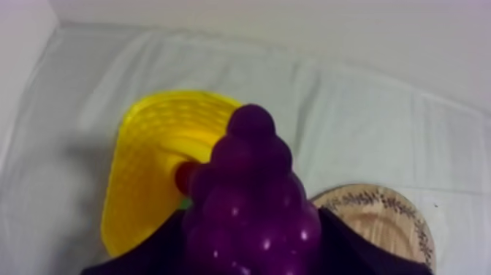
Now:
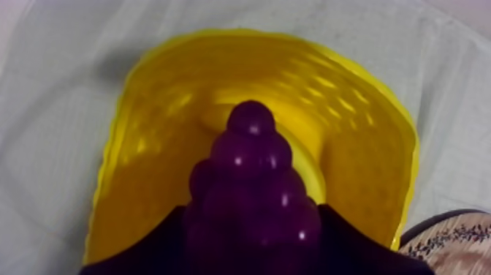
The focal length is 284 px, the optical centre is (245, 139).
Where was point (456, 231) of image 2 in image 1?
[345, 198]
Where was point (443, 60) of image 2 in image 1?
[314, 89]
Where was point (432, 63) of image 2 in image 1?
[305, 93]
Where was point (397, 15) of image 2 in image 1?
[276, 66]
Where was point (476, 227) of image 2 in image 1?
[363, 194]
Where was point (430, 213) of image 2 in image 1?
[319, 191]
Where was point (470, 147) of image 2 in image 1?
[345, 143]
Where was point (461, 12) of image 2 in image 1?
[327, 52]
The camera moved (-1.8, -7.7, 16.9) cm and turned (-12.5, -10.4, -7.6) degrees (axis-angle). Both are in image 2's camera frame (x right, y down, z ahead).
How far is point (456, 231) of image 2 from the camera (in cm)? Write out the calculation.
Same point in image 1: (345, 198)
Lens distortion: too large to triangulate
Depth ≈ 24.8 cm
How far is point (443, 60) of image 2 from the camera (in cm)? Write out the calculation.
Same point in image 1: (314, 89)
Lens distortion: too large to triangulate
Depth ≈ 29.1 cm
